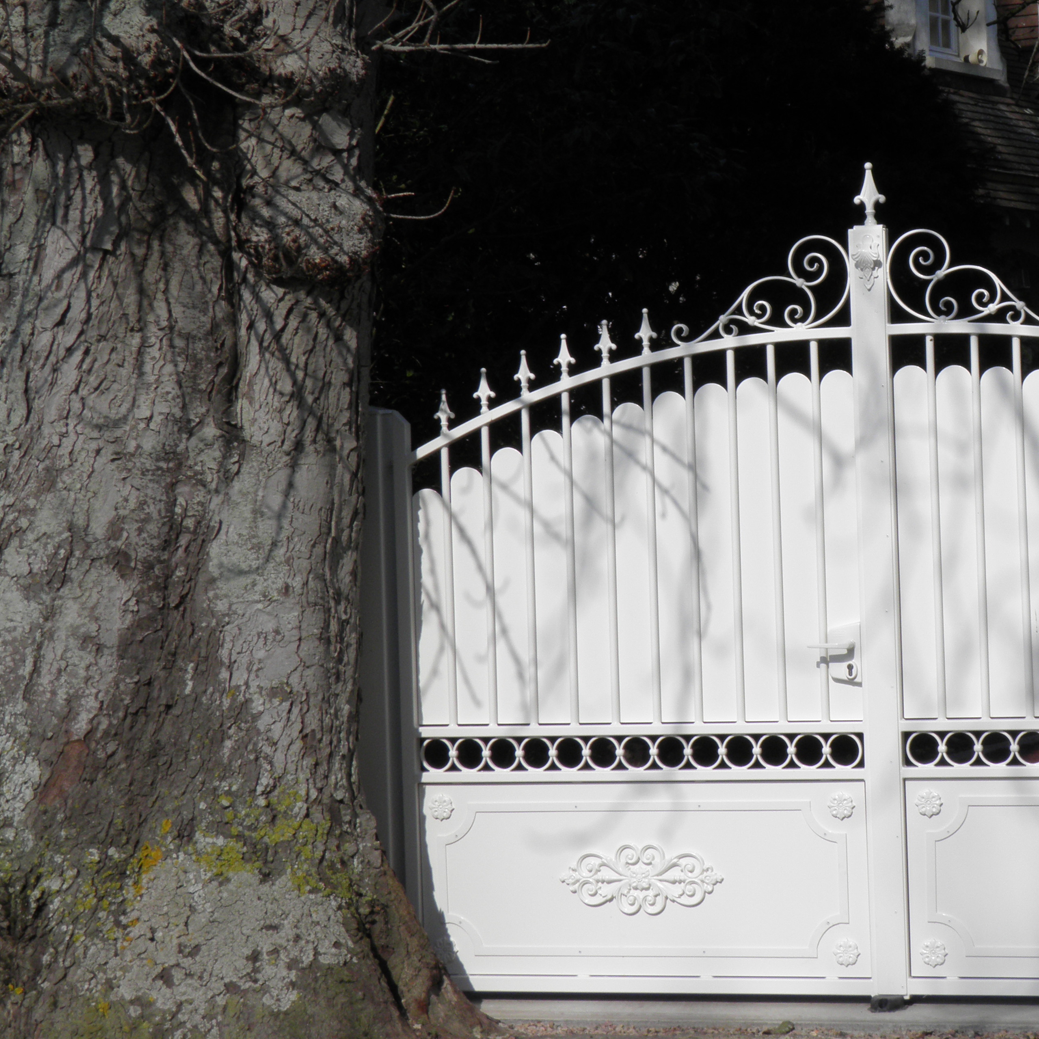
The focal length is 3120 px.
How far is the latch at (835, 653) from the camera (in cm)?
893.4
